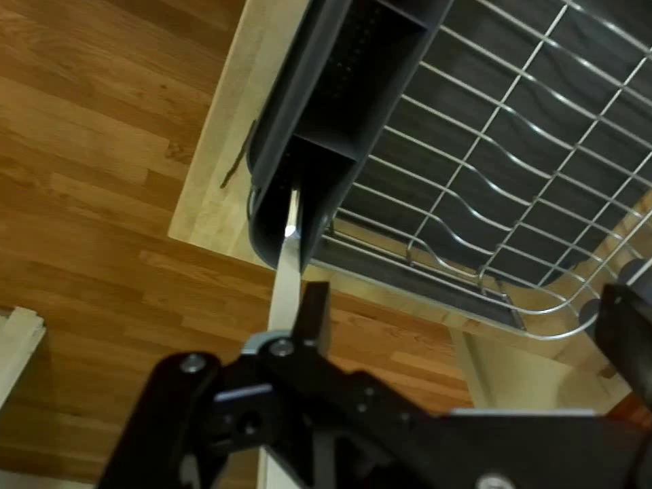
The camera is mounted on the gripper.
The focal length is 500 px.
> depth from camera for the spot at pixel column 623, row 173
In metres, please. No need to be exact. Answer in a sentence.
The spot at pixel column 623, row 173 is at a depth of 0.47 m.
> For the spot at pixel column 63, row 133 and the knife located at column 286, row 284, which is farther from the camera? Answer in a sentence.
In terms of distance to the camera, between the spot at pixel column 63, row 133 and the knife located at column 286, row 284 the larger belongs to the spot at pixel column 63, row 133.
> What's the range from the camera to the spot at pixel column 630, row 269? In metres, please. No need to be exact. Answer in a sentence.
The depth of the spot at pixel column 630, row 269 is 0.47 m.
> Distance between the spot at pixel column 623, row 173 and the knife located at column 286, row 284 please
In metres, please. No need to be exact. Answer in a sentence.
The segment joining the spot at pixel column 623, row 173 and the knife located at column 286, row 284 has a length of 0.35 m.
> Of the spot at pixel column 361, row 225 and the spot at pixel column 109, row 209, which is a longer way from the camera? Answer in a sentence.
Of the spot at pixel column 361, row 225 and the spot at pixel column 109, row 209, the camera is farther from the spot at pixel column 109, row 209.
> i need the depth for the spot at pixel column 186, row 37
In metres, please. No need to be exact. Answer in a sentence.
The scene depth at the spot at pixel column 186, row 37 is 1.30 m.
